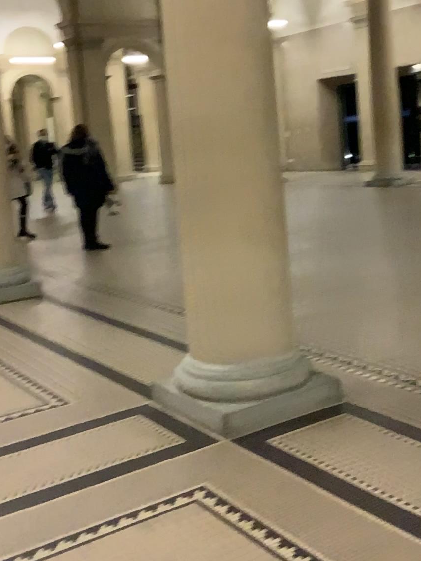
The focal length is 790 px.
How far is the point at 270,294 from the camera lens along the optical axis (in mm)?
3939

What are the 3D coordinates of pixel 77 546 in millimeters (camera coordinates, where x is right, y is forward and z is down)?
(-466, 2903, 925)

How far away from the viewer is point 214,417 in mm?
3845

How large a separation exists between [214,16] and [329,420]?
201 centimetres

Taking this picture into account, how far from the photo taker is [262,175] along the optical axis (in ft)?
12.5

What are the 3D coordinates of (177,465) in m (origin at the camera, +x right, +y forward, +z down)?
(-0.14, 3.51, 0.79)

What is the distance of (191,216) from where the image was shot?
3.83 m

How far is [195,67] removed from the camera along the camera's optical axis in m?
3.66

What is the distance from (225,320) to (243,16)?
4.81ft

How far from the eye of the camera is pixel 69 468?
356 centimetres

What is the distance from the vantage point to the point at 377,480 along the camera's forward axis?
3197mm

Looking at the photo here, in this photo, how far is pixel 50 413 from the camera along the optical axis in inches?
169

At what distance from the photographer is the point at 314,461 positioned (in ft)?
11.2

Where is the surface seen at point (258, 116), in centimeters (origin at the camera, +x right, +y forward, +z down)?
(23, 373, -79)
